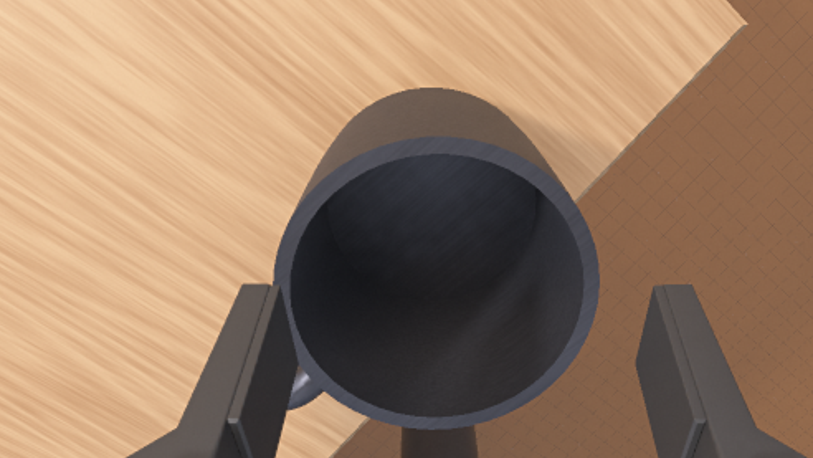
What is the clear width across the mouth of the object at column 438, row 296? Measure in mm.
72 mm.
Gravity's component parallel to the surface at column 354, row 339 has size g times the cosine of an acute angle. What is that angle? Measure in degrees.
1 deg.
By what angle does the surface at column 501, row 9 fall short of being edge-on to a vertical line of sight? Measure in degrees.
90 deg.
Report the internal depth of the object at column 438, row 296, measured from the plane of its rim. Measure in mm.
65 mm.
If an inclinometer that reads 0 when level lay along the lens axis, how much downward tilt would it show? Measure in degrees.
69 deg.
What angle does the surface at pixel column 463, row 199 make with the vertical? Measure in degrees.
90 deg.
